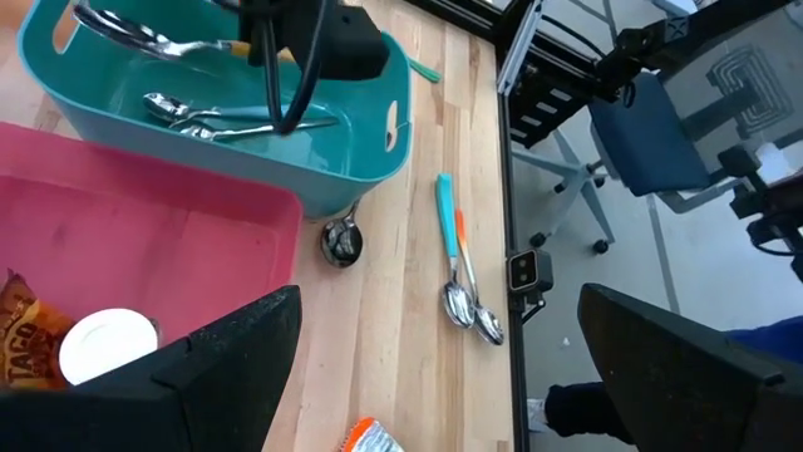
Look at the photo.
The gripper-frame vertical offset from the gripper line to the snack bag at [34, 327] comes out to 76 mm down.
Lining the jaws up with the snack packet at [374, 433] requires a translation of 37 mm left and 226 mm down.
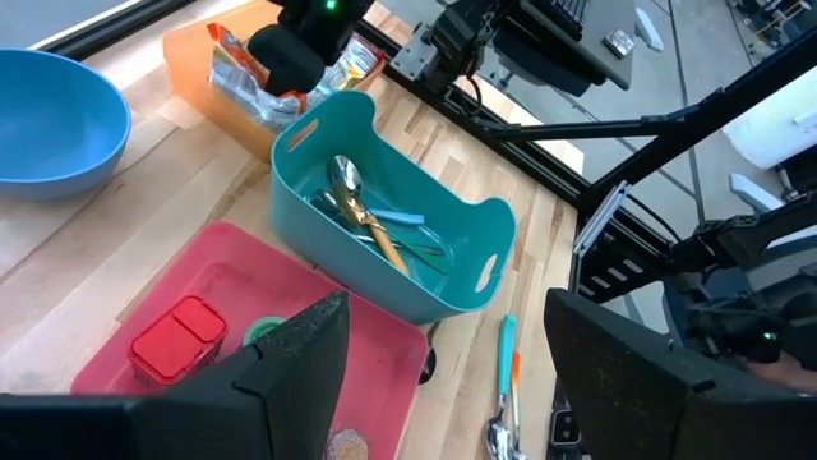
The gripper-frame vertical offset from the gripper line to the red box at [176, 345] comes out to 134 mm down.
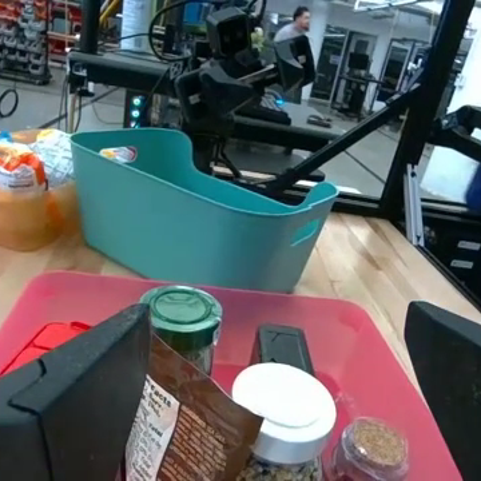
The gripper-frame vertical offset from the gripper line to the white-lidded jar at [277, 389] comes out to 66 mm down.
